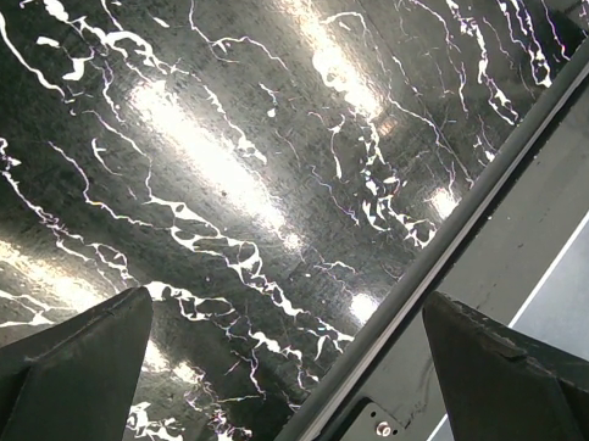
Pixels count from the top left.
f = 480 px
* **point-to-point distance the spot at pixel x=192, y=390–the spot at pixel x=410, y=294 (mm):** 219
* **point-to-point distance the spot at pixel x=392, y=440–the spot at pixel x=468, y=363 (mm):** 400
* **point-to-point distance the spot at pixel x=121, y=411–the spot at pixel x=65, y=95 (mm):** 232
* **the spot at pixel x=392, y=440 z-depth (mm):** 465
* **the spot at pixel x=121, y=411/the spot at pixel x=192, y=390 closer to camera:** spot at pixel x=121, y=411
